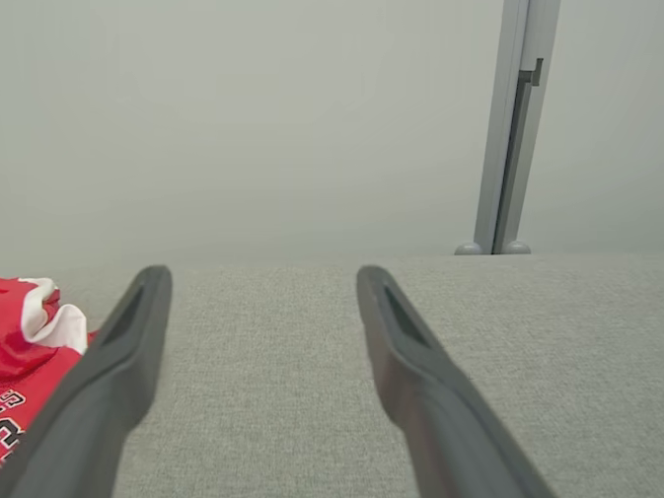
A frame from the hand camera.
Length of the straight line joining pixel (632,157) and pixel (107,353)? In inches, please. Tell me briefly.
The segment joining pixel (632,157) and pixel (107,353) has a length of 31.1 inches.

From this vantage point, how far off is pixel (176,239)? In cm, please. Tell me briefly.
The estimated depth of pixel (176,239) from the camera is 74.7 centimeters.

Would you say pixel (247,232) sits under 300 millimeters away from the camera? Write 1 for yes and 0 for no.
0

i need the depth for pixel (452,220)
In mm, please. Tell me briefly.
The camera is separated from pixel (452,220) by 744 millimeters.

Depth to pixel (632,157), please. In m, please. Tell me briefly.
The depth of pixel (632,157) is 0.707 meters.

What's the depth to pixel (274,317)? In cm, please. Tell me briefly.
Pixel (274,317) appears at a camera distance of 35.7 centimeters.

